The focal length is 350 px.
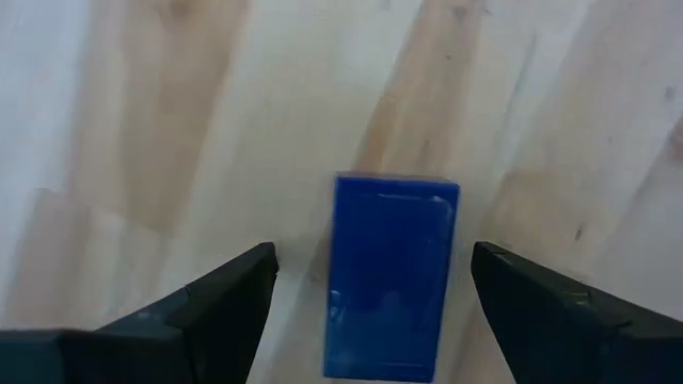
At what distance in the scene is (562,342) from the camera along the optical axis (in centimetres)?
6.9

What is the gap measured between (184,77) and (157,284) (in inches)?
2.70

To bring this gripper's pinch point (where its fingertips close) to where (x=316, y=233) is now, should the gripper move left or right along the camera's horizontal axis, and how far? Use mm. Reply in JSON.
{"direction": "left", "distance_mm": 20}

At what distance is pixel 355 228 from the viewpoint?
9.4 cm

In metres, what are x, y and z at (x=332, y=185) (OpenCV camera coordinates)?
(-0.004, -0.003, 0.112)

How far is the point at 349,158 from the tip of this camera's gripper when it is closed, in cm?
3.2

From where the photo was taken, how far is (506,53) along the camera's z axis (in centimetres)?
10.7

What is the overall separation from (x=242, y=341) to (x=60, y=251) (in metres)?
0.078

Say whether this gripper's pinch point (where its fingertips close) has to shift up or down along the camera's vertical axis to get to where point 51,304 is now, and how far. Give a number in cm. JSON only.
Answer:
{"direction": "down", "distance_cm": 1.8}

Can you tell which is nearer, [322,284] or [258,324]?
[258,324]

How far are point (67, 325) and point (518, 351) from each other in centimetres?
14.1

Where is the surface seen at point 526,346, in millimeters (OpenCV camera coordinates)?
(43, 35, 80)

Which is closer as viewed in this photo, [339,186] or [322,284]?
[339,186]

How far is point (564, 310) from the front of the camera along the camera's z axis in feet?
0.224

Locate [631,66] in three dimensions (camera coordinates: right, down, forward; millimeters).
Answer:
(92, -41, 110)

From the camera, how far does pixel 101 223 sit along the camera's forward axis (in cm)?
11.1

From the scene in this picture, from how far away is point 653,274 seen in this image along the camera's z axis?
0.412ft

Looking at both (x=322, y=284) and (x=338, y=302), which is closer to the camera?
(x=338, y=302)

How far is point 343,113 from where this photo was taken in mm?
108

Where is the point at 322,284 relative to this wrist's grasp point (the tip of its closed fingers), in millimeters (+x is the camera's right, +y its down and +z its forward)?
(-18, 12, 10)

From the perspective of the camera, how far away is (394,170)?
0.112 meters

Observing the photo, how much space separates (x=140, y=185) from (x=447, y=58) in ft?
0.343

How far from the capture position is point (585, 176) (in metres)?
0.116

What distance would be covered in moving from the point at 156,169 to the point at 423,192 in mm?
82

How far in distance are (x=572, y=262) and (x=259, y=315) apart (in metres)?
0.109
